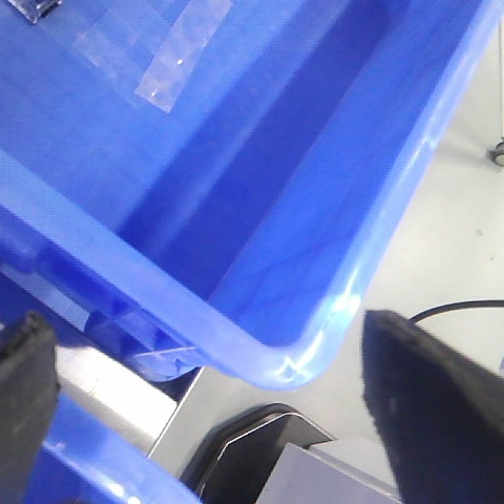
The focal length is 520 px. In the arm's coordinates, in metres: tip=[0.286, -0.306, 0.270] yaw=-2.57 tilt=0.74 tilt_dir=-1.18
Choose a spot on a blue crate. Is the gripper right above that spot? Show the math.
Blue crate: at (202, 165)
Going straight down, the gripper lands at: (135, 408)
Error right in the image ≈ 0.038 m
Error up in the image ≈ 0.174 m
Image right, in the arm's axes = (cos(yaw), sin(yaw)) = (cos(-2.57), sin(-2.57)) = (-0.841, -0.541)
Image up, in the arm's axes = (-sin(yaw), cos(yaw)) = (0.541, -0.841)
Move = error right · image right + error up · image up = 0.038 · (-0.841, -0.541) + 0.174 · (0.541, -0.841) = (0.062, -0.167) m
Goal = tip + move = (0.286, -0.306) + (0.062, -0.167) = (0.348, -0.473) m
Length of the move = √(0.062² + (-0.167)²) = 0.178 m
Lined up (within 0.02 m)? 0.178 ≥ 0.02, so no
